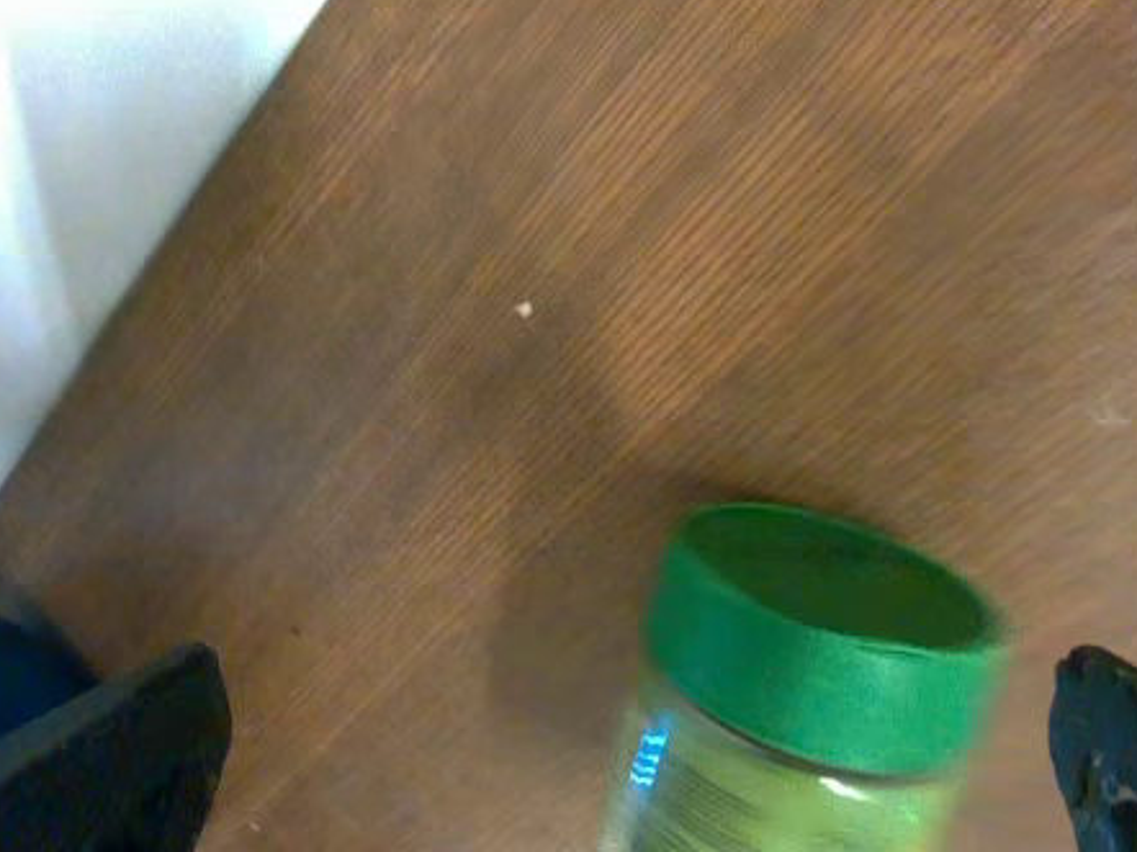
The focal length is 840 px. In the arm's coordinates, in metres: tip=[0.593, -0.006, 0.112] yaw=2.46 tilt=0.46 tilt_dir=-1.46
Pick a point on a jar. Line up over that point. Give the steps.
Jar: at (827, 634)
Spot straight below the gripper: (789, 483)
Error right in the image ~ 0.015 m
Error up in the image ~ -0.017 m
Image right, in the arm's axes = (cos(yaw), sin(yaw)) = (cos(2.46), sin(2.46)) = (-0.777, 0.630)
Image up, in the arm's axes = (-sin(yaw), cos(yaw)) = (-0.630, -0.777)
Move = error right * image right + error up * image up = 0.015 * (-0.777, 0.630) + (-0.017) * (-0.630, -0.777) = (-0.001, 0.023) m
Target = tip + move = (0.593, -0.006) + (-0.001, 0.023) = (0.592, 0.017) m
Distance to move = sqrt((-0.001)**2 + 0.023**2) = 0.023 m
Lined up before moving (within 0.02 m)? 0.023 >= 0.02, so no
